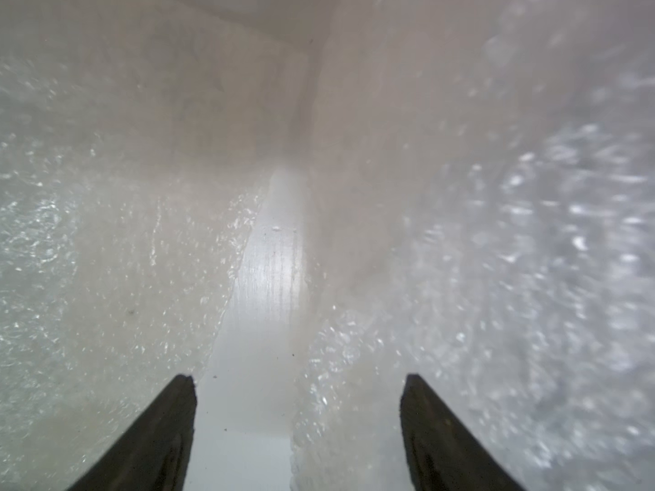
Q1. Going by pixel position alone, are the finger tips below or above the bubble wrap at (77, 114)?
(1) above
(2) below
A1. (2) below

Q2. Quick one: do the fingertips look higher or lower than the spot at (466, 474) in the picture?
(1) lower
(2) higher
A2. (2) higher

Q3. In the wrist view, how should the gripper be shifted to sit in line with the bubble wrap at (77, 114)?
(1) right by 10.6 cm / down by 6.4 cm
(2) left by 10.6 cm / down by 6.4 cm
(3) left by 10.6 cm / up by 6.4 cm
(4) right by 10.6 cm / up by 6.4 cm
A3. (3) left by 10.6 cm / up by 6.4 cm

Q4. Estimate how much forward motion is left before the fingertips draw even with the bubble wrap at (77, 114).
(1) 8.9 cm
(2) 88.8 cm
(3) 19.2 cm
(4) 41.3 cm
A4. (1) 8.9 cm

